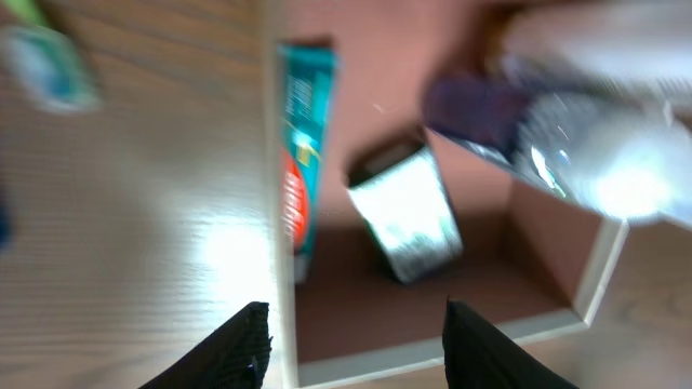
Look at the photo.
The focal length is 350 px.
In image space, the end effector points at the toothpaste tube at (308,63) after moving up.
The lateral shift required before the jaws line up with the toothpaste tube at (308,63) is 2 centimeters left.
